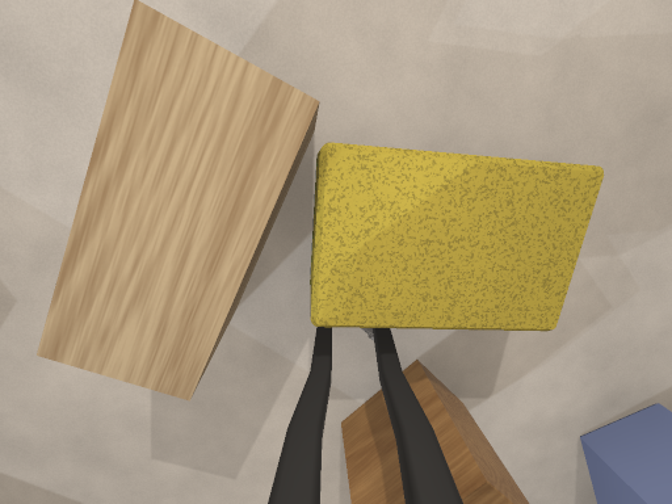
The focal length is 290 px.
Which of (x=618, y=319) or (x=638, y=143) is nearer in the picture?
(x=638, y=143)

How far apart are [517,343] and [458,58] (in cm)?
14.6

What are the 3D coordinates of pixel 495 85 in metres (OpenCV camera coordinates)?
(0.068, -0.071, 0.123)

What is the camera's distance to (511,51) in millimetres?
120

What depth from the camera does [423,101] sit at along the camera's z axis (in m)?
0.12

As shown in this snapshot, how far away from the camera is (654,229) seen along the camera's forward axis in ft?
0.49

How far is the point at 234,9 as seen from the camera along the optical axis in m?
0.11

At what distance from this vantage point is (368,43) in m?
0.11

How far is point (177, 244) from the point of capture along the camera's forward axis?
0.07m

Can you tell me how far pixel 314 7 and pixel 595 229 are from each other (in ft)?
0.54

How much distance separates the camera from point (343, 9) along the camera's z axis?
11.1 cm

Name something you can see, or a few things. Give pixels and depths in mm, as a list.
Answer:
- block (381,452): 133 mm
- sponge (445,239): 98 mm

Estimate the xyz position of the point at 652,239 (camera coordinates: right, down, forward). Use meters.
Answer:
(0.165, -0.007, 0.151)

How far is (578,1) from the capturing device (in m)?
0.12

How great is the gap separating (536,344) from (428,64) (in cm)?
15.5

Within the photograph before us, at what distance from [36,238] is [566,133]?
23.7 cm

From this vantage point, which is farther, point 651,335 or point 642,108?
point 651,335
